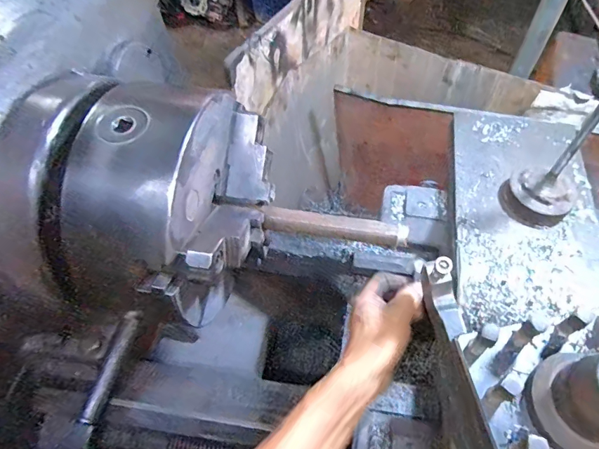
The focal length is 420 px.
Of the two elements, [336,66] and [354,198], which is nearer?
[336,66]

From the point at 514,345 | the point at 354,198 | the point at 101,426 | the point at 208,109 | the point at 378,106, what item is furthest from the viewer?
the point at 354,198

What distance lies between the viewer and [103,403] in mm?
517

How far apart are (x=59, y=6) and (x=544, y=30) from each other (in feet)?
3.724

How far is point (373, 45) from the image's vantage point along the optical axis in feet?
3.654

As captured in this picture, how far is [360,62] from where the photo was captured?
1161 millimetres

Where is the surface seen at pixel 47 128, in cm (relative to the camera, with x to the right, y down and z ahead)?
(-19.0, -7.3, 33.6)

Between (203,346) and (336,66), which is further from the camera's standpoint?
(336,66)

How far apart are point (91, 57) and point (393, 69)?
2.920 feet

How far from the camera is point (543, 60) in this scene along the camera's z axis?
133.6cm

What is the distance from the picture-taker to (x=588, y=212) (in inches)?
21.28

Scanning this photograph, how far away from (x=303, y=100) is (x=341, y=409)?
849 millimetres

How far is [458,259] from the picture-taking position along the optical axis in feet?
1.688

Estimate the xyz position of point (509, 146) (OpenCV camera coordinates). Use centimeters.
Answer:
(32.3, -11.9, 62.1)

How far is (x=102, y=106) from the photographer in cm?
33.5

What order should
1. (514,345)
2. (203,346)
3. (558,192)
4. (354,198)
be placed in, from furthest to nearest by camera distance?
(354,198)
(203,346)
(558,192)
(514,345)

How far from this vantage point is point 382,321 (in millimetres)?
392

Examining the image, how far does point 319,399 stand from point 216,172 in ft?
0.735

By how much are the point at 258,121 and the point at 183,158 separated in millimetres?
113

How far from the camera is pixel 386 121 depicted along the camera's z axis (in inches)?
42.30

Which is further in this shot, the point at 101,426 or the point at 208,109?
the point at 101,426

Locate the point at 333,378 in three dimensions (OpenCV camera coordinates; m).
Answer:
(0.031, 0.139, 0.377)

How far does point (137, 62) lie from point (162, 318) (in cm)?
31.3
